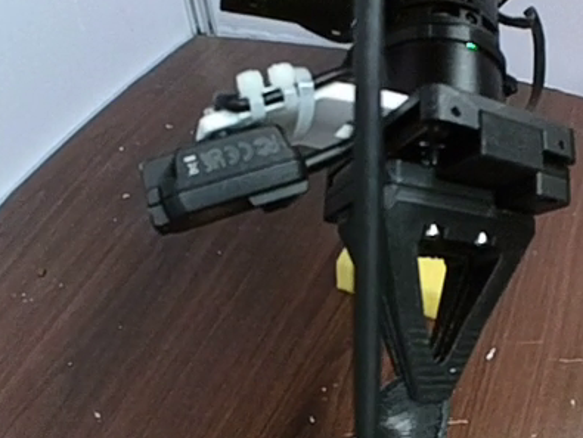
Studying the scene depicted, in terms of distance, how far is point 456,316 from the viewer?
180mm

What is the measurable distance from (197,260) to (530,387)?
268 mm

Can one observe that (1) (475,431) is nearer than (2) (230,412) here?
Yes

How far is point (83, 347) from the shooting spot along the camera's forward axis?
354mm

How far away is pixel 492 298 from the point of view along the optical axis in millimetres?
174

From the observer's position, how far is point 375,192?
0.069 metres

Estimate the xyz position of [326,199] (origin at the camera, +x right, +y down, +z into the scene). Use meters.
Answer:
(0.016, -0.008, 0.219)

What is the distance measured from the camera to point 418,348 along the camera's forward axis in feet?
0.554

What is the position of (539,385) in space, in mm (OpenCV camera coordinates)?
(158, 107, 278)

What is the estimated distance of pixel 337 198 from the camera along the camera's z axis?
8.26 inches

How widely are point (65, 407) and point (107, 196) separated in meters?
0.223

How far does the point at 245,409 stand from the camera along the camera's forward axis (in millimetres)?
302

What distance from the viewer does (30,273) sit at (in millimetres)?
420

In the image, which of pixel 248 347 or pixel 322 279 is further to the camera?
pixel 322 279

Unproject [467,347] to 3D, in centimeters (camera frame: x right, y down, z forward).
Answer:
(6.5, 4.8, 17.4)

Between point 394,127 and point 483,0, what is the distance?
0.267 feet

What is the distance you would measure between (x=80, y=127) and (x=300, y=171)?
516 mm

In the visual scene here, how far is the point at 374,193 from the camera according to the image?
0.227 ft

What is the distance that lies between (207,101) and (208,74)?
7.1cm

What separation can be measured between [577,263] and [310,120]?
0.285 metres

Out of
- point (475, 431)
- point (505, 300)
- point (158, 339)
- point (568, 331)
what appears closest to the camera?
point (475, 431)

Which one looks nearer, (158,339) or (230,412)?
(230,412)

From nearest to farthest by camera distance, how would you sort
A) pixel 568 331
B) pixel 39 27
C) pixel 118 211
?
1. pixel 568 331
2. pixel 118 211
3. pixel 39 27
